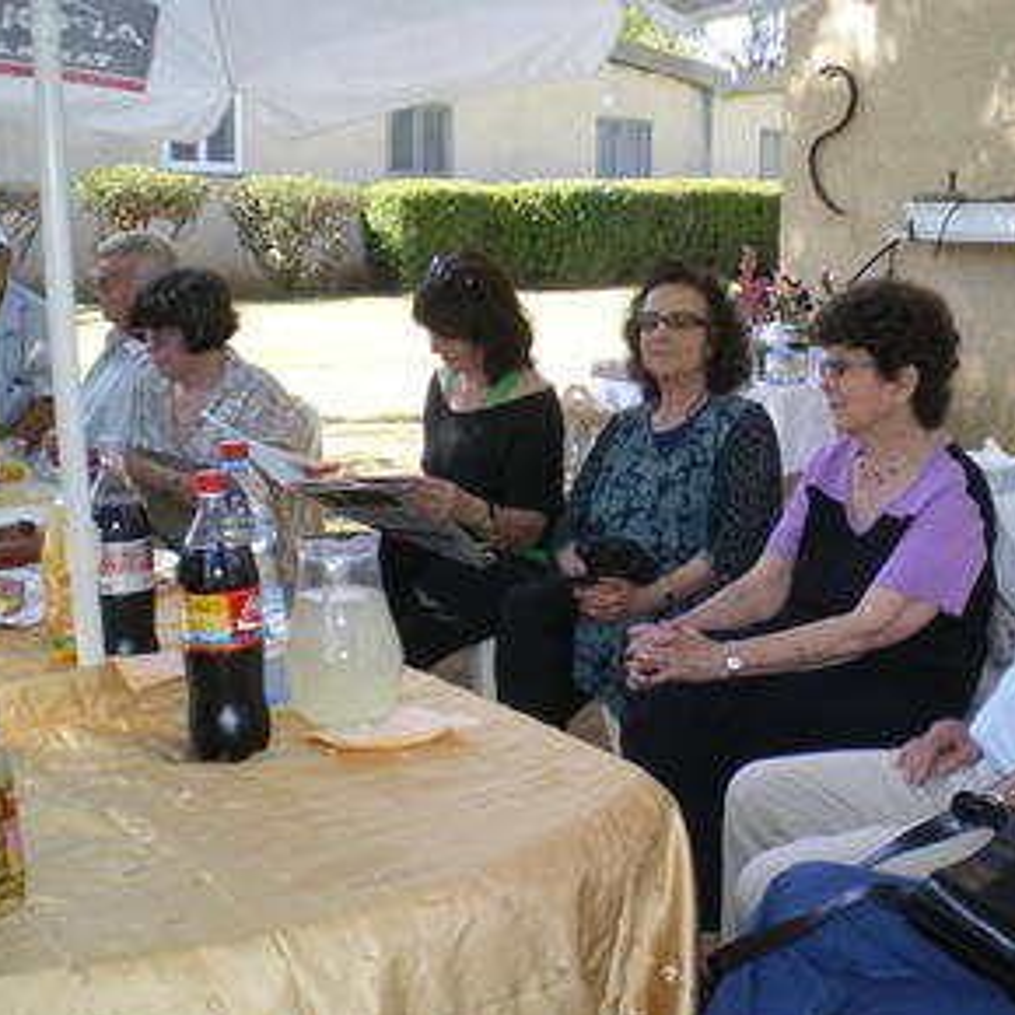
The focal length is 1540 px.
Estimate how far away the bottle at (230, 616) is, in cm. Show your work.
Edge pixels: (215, 470), (230, 762)
True size: about 33.6 cm
Size in pixels = sqrt((230 - 215)^2 + (762 - 470)^2) = 292 px
Distance from the camera = focal length * true size / size in pixels = 1540 * 33.6 / 292 = 177.2 cm
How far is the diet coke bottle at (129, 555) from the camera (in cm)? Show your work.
Edge pixels: (111, 454), (128, 655)
True size: about 28.1 cm
Size in pixels = sqrt((128 - 111)^2 + (655 - 454)^2) = 202 px
Distance from the camera = focal length * true size / size in pixels = 1540 * 28.1 / 202 = 214.2 cm
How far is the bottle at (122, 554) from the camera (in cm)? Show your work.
Edge pixels: (111, 453), (127, 656)
True size: about 28.3 cm
Size in pixels = sqrt((127 - 111)^2 + (656 - 453)^2) = 204 px
Distance from the camera = focal length * true size / size in pixels = 1540 * 28.3 / 204 = 213.6 cm
